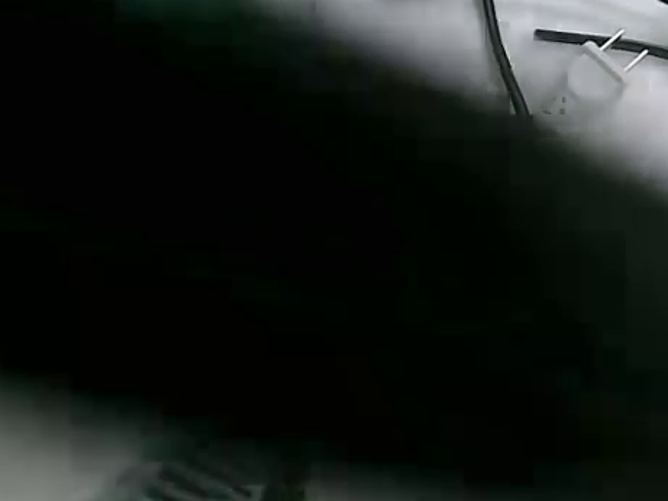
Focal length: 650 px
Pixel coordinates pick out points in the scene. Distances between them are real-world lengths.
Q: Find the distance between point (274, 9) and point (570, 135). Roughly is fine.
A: 13cm
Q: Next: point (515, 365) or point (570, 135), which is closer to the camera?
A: The nearer one is point (515, 365).
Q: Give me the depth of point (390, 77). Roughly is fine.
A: Looks like 26cm.
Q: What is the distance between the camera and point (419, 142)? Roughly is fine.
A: 24cm.
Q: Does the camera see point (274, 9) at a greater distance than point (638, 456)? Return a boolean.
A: True
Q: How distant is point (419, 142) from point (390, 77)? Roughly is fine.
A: Roughly 4cm.
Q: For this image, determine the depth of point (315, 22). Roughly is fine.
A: Looks like 27cm.
